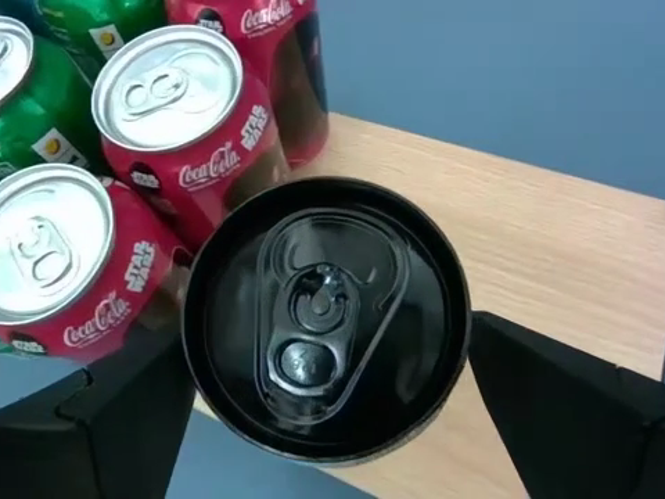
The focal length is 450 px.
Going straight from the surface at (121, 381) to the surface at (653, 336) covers 25.1 cm.
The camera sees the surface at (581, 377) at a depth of 7.4 cm.
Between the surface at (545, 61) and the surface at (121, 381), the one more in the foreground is the surface at (121, 381).
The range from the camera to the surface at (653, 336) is 23.1 cm.
